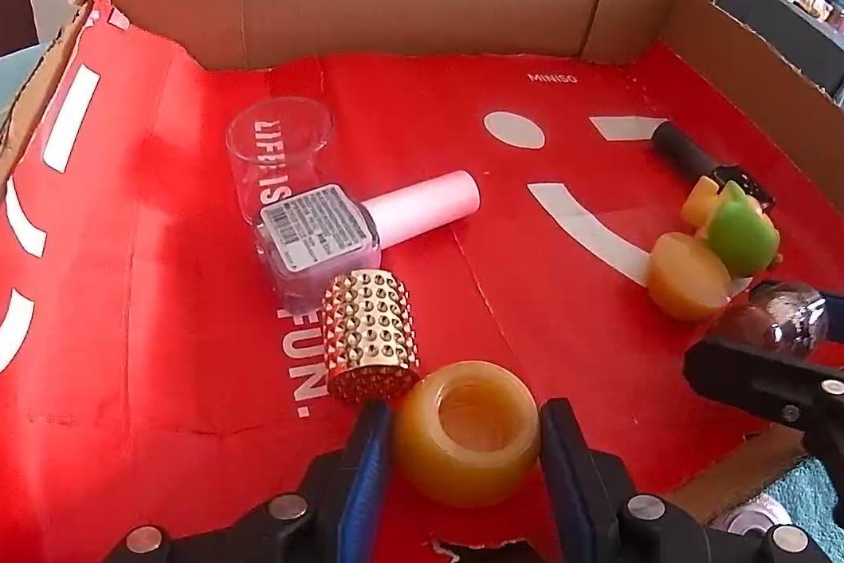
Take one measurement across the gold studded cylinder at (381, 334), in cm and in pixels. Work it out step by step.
True span: about 2.4 cm
Edge pixels: (324, 341), (413, 331)
Apparent span = sqrt((413 - 324)^2 + (341 - 331)^2) = 90 px
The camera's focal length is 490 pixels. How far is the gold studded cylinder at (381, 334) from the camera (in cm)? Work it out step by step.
Depth = focal length * true span / apparent span = 490 * 2.4 / 90 = 13.1 cm
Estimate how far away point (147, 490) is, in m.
0.096
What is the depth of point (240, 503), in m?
0.109
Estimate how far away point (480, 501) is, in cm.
10.5
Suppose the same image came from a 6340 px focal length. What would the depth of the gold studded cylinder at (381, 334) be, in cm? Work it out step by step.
Depth = focal length * true span / apparent span = 6340 * 2.4 / 90 = 169.1 cm
